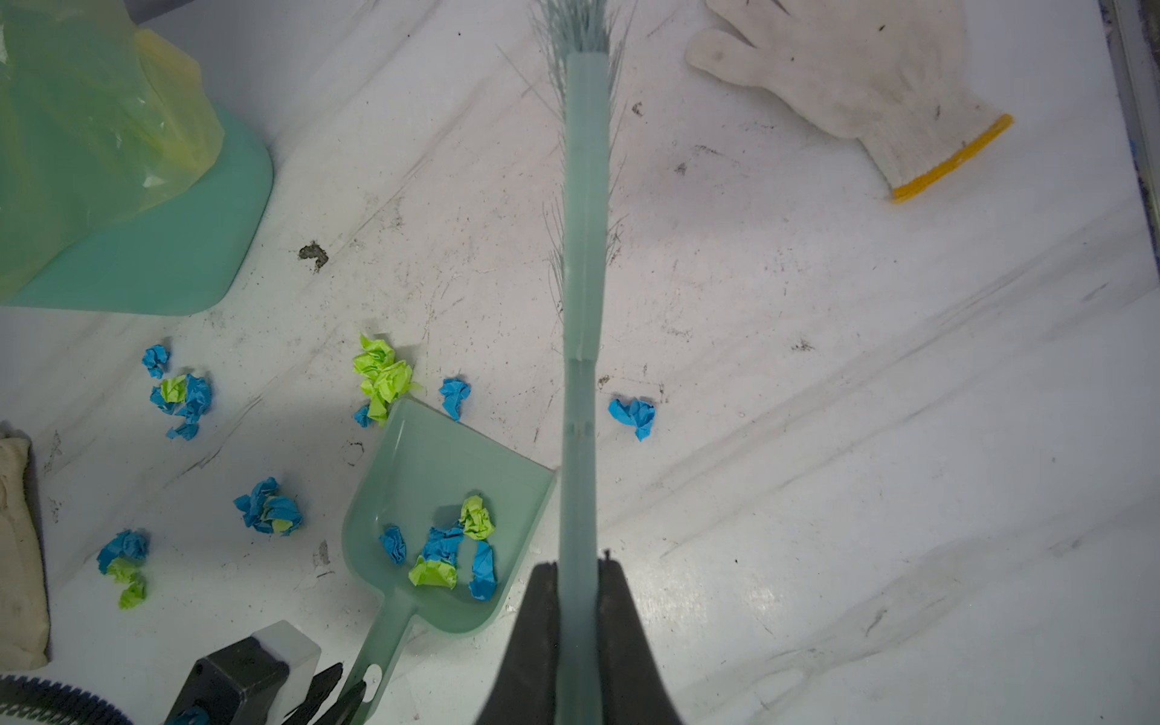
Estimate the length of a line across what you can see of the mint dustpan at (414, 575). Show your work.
True size ~ 14.1 cm
Endpoints: (342, 545), (497, 611)
Apparent size = sqrt((497 - 342)**2 + (611 - 545)**2) = 168 px
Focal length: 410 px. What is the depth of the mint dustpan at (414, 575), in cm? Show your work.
Distance from the camera = focal length * true size / apparent size = 410 * 14.1 / 168 = 34.4 cm
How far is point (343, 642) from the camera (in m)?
0.34
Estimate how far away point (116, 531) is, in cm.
40.5
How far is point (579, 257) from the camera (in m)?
0.09
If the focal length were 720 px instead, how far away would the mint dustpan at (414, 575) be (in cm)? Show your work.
Distance from the camera = focal length * true size / apparent size = 720 * 14.1 / 168 = 60.4 cm
